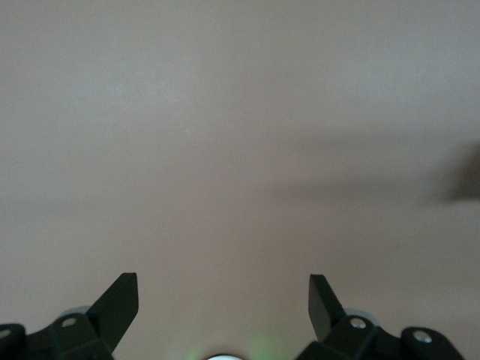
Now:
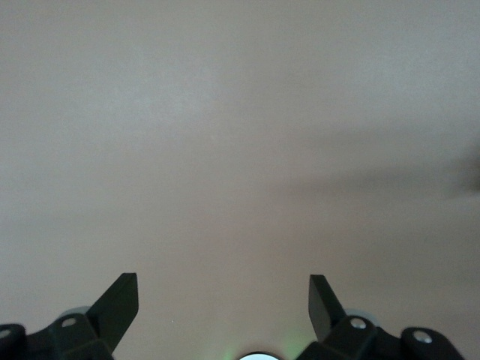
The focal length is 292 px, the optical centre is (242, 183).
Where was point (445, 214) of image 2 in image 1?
[417, 223]
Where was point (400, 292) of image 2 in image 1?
[368, 298]
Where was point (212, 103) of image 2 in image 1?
[189, 94]
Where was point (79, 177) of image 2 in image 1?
[41, 164]
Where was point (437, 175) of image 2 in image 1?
[412, 184]
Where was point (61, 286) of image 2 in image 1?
[16, 279]
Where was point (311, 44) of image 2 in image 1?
[295, 41]
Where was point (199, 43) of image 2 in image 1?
[179, 30]
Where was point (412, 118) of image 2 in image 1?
[391, 125]
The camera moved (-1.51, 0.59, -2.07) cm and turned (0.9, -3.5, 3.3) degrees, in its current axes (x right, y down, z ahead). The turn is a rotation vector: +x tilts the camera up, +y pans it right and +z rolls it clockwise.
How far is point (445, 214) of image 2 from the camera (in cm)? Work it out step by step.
In image 1: (417, 223)
Lens distortion: small
Corrected for the turn = (417, 223) rotated by (-0.9, 3.5, -3.3) degrees = (445, 218)
Shift in y = 218 − 214 = 4 px, too small to triangulate
Depth ≈ 58.3 cm
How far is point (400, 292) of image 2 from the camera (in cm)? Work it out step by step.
In image 1: (368, 298)
Lens distortion: small
Corrected for the turn = (368, 298) rotated by (-0.9, 3.5, -3.3) degrees = (398, 299)
Shift in y = 299 − 292 = 7 px, too small to triangulate
Depth ≈ 62.7 cm
